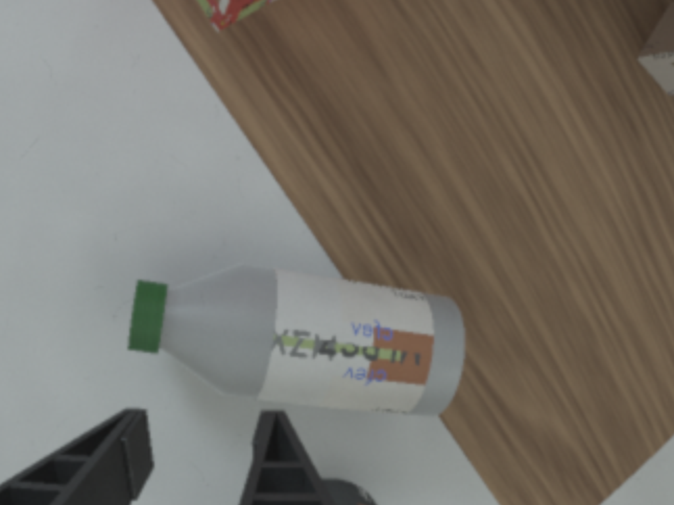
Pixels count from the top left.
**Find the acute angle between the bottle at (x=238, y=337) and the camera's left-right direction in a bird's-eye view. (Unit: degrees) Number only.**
11

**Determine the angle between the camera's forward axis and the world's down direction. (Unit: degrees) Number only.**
16

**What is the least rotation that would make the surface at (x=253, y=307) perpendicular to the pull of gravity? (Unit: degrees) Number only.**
32

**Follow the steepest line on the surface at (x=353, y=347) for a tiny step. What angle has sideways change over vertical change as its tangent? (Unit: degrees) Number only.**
79

